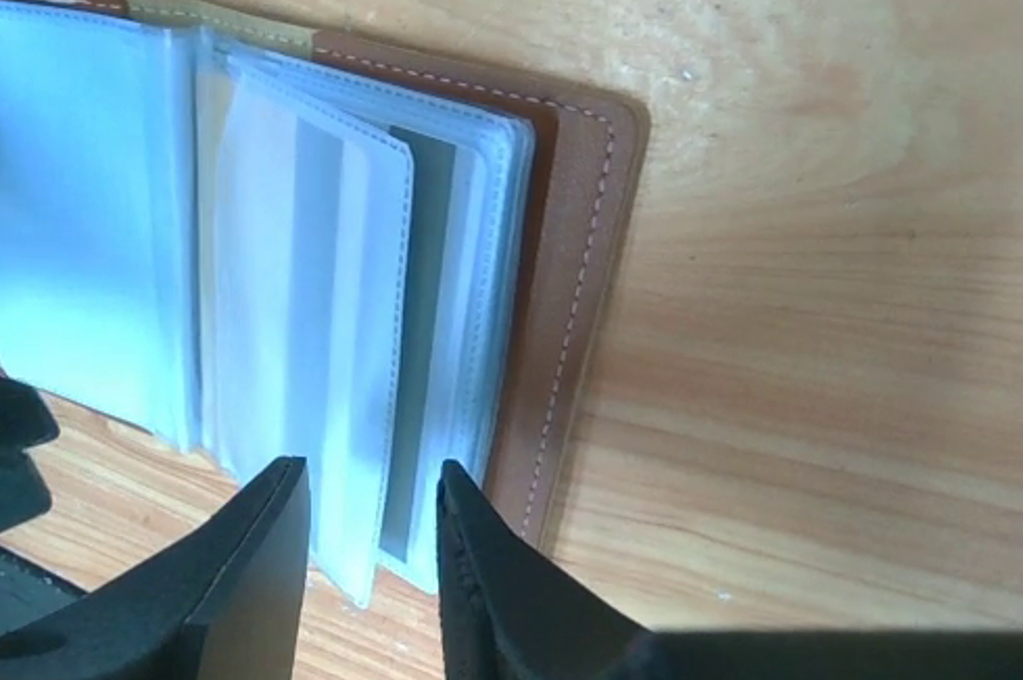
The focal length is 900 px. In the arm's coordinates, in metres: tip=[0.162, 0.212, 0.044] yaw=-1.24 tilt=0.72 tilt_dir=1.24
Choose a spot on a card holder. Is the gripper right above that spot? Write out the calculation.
Card holder: at (362, 332)
Spot straight below the gripper: (431, 432)
Offset right in the image: about -0.012 m
Offset up in the image: about 0.018 m
Image right, in the arm's axes = (cos(yaw), sin(yaw)) = (cos(-1.24), sin(-1.24)) = (0.325, -0.946)
Image up, in the arm's axes = (-sin(yaw), cos(yaw)) = (0.946, 0.325)
Move = offset right * image right + offset up * image up = -0.012 * (0.325, -0.946) + 0.018 * (0.946, 0.325) = (0.013, 0.017) m
New position = tip + move = (0.162, 0.212) + (0.013, 0.017) = (0.175, 0.229) m
Length of the move = sqrt(0.013^2 + 0.017^2) = 0.021 m
Lined up (within 0.02 m)? 0.021 >= 0.02, so no
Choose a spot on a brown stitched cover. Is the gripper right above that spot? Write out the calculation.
Brown stitched cover: at (589, 124)
Spot straight below the gripper: (431, 432)
Offset right in the image: about 0.021 m
Offset up in the image: about 0.056 m
Image right, in the arm's axes = (cos(yaw), sin(yaw)) = (cos(-1.24), sin(-1.24)) = (0.325, -0.946)
Image up, in the arm's axes = (-sin(yaw), cos(yaw)) = (0.946, 0.325)
Move = offset right * image right + offset up * image up = 0.021 * (0.325, -0.946) + 0.056 * (0.946, 0.325) = (0.060, -0.002) m
New position = tip + move = (0.162, 0.212) + (0.060, -0.002) = (0.222, 0.210) m
Length of the move = sqrt(0.060^2 + (-0.002)^2) = 0.060 m
Lined up (within 0.02 m)? 0.060 >= 0.02, so no
